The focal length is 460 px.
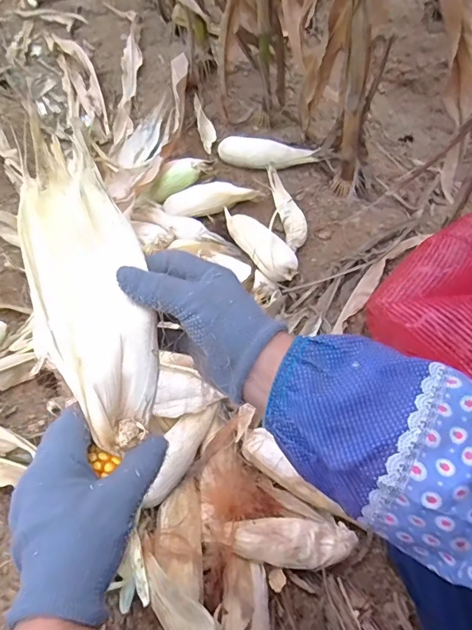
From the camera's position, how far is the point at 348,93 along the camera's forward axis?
82.3 cm

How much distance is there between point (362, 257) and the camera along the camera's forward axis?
2.777ft

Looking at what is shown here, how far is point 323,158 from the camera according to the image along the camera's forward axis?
1.022 metres

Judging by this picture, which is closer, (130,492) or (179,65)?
(130,492)

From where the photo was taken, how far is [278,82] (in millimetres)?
1161

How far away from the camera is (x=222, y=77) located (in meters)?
1.085

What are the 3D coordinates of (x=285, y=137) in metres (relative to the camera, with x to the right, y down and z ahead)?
(0.125, -0.449, 1.160)

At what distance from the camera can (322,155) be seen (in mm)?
1018

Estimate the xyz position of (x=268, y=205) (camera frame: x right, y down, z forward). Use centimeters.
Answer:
(6.9, -23.3, 98.0)

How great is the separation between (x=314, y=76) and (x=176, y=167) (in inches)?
13.48

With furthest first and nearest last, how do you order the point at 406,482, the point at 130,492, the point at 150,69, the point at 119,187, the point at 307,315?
the point at 150,69 > the point at 119,187 > the point at 307,315 > the point at 130,492 > the point at 406,482

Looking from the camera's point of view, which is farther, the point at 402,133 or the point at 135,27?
the point at 135,27

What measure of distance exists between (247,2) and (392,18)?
2.367 ft

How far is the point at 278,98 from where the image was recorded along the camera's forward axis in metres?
1.196

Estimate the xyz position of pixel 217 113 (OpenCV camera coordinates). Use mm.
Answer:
(-50, -536, 1221)

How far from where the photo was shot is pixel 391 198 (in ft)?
3.225

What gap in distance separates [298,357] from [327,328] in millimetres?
540

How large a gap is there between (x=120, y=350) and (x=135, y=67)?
1.371m

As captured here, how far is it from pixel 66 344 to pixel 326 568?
53.6 centimetres

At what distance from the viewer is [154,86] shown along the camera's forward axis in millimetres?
1350

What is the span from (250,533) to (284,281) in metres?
0.440

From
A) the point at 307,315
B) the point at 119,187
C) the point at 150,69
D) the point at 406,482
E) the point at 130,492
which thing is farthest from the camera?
the point at 150,69

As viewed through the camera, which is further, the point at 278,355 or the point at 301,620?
the point at 301,620
